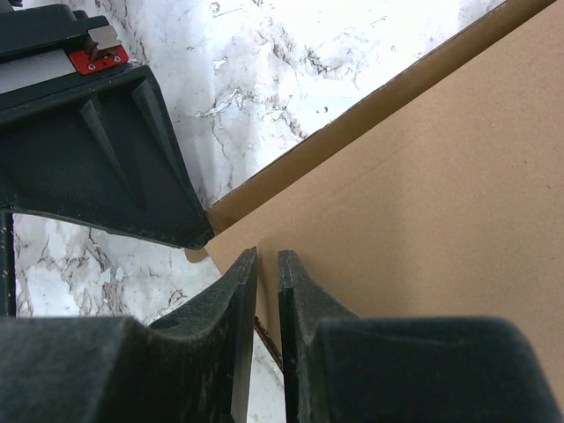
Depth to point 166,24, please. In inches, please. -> The camera is 7.7 inches from point 166,24.
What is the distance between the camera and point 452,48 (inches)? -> Approximately 6.2 inches.
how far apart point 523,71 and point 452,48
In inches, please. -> 1.5 inches
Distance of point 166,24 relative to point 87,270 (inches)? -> It comes to 6.1 inches.
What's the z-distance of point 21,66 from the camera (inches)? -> Looks like 4.3 inches.
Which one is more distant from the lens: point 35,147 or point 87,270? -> Point 87,270, I'd say.
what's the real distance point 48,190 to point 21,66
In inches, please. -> About 1.6 inches, straight-line.
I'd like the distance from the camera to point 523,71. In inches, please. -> About 5.2 inches.
